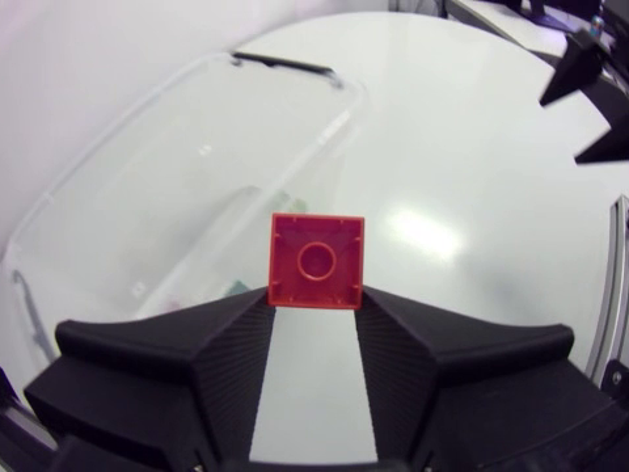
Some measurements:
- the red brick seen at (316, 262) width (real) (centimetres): 3
